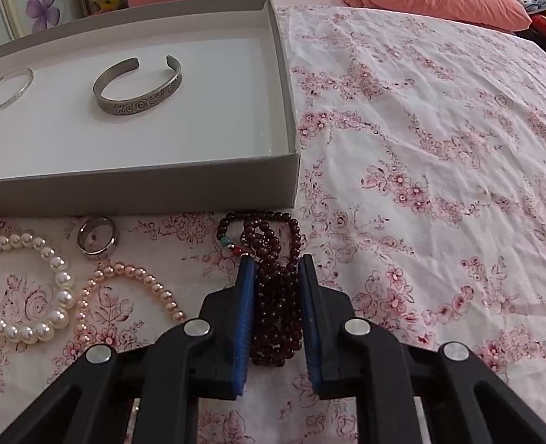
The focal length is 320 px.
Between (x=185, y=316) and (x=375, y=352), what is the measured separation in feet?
0.253

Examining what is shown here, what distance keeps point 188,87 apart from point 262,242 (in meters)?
0.130

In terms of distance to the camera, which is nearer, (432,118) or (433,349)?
(433,349)

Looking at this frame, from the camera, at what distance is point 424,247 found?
13.7cm

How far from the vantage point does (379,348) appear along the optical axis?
71 mm

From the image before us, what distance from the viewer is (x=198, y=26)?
242 millimetres

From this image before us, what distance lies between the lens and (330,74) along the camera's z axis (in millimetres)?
213

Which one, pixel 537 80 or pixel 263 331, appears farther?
pixel 537 80

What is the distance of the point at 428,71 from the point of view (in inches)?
8.86

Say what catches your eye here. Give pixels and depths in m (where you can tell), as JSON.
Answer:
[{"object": "dark red bead strand", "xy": [273, 290]}, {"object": "grey tray", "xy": [95, 187], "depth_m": 0.122}]

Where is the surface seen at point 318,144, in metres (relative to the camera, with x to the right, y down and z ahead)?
(0.025, -0.042, 0.172)

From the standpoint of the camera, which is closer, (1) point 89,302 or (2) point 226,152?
(1) point 89,302

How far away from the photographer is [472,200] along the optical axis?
0.495 feet

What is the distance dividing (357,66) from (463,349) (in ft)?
0.691

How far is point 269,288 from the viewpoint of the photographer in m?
0.117

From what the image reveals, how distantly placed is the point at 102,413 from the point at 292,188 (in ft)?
0.353

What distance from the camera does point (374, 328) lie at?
7.9 centimetres

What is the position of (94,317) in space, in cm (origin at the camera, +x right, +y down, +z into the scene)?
(-7.5, 4.2, 11.8)
